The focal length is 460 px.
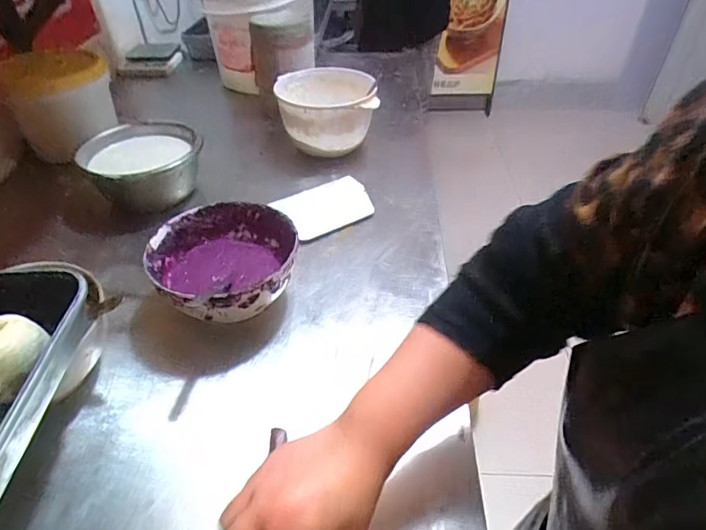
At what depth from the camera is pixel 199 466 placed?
434 millimetres

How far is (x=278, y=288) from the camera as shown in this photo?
1.730 ft

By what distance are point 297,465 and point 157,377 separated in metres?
0.271

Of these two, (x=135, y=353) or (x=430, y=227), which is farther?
(x=430, y=227)

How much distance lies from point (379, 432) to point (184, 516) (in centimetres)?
21.4

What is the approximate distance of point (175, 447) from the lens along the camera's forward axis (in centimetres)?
44.8

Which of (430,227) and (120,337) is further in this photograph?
(430,227)

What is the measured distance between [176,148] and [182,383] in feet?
1.507

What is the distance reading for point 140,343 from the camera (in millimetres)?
560

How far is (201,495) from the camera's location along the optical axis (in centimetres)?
41.5

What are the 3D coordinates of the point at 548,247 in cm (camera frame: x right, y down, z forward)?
(13.2, -1.2, 30.8)

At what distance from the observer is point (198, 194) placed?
821 millimetres

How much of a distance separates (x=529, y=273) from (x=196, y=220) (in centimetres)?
45.1

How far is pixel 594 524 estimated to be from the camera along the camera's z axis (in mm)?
229

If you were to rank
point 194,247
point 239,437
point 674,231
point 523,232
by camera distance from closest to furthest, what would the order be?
point 674,231 < point 523,232 < point 239,437 < point 194,247

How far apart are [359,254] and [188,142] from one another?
40.1 centimetres

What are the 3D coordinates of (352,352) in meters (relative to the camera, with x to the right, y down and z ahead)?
(0.000, 0.106, 0.549)

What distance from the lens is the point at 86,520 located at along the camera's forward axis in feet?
1.326

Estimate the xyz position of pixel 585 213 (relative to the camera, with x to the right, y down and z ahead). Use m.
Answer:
(0.144, -0.032, 0.283)

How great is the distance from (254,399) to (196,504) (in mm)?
110

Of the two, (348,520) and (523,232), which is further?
(523,232)

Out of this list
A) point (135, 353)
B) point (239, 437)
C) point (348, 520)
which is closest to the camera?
point (348, 520)

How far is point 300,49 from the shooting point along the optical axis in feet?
3.359
